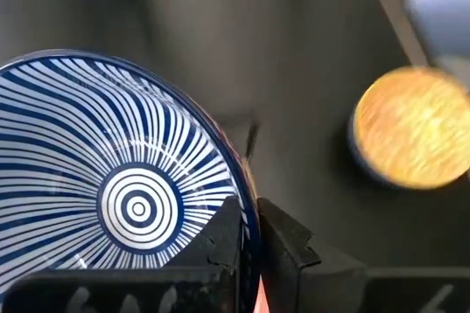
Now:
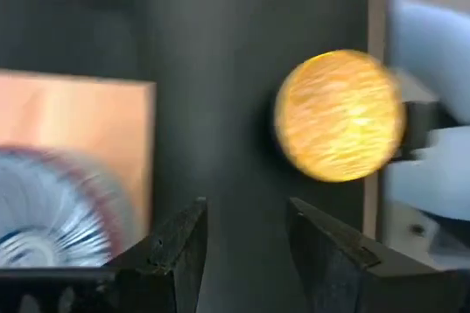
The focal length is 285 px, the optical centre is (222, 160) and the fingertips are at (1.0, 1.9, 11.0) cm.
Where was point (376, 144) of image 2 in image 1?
[461, 138]
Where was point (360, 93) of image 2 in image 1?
[421, 99]
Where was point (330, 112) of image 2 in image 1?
[400, 125]
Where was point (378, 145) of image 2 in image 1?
[464, 138]
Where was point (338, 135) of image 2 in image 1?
[417, 144]
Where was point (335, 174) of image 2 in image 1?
[435, 178]
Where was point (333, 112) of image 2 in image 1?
[403, 124]
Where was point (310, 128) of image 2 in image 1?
[388, 146]
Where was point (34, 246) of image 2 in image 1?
out of view
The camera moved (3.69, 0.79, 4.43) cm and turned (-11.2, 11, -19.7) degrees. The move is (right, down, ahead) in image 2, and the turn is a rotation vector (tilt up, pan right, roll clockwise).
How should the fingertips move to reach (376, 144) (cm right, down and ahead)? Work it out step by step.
Same point in image 1: (461, 138)
Lens distortion: small, but there's too little parallax to triangulate reliably
Depth by eye ≈ 28.0 cm
Right of the camera ≈ 15.3 cm
Down from the camera ≈ -1.5 cm
Offset = (right, down, depth) − fingertips = (15.3, -1.5, 28.0) − (1.0, 1.9, 11.0) = (14.3, -3.4, 17.0) cm
If I closed now, would that point be between the fingertips? no
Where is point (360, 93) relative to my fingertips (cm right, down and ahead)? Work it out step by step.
Same point in image 1: (421, 99)
Lens distortion: small, but there's too little parallax to triangulate reliably
Depth by eye ≈ 29.4 cm
Right of the camera ≈ 14.4 cm
Down from the camera ≈ -7.0 cm
Offset = (right, down, depth) − fingertips = (14.4, -7.0, 29.4) − (1.0, 1.9, 11.0) = (13.4, -8.9, 18.4) cm
If I closed now, would that point be between the fingertips? no
